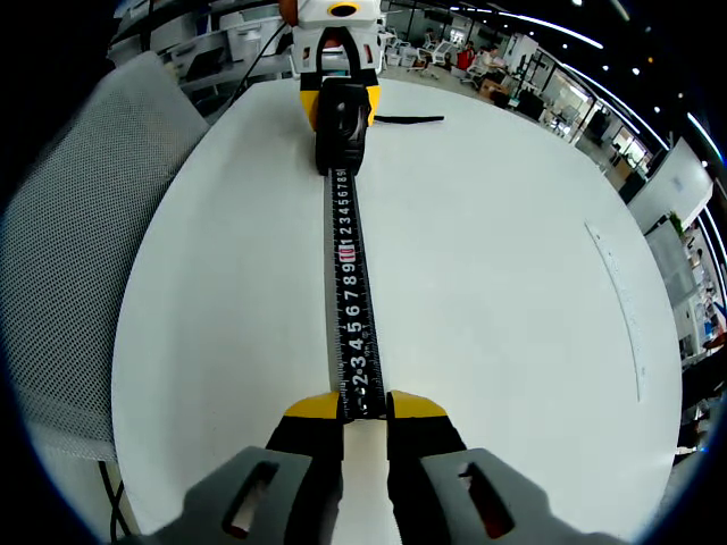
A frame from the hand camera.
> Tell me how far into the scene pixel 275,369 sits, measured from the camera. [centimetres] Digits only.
12.7
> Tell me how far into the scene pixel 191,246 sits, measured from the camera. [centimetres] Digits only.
15.7
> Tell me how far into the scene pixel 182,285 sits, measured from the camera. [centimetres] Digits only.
14.1
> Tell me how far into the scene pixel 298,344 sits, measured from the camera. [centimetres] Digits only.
13.6
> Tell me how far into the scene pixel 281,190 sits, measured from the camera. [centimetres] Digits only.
19.5
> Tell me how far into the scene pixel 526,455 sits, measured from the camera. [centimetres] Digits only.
11.2
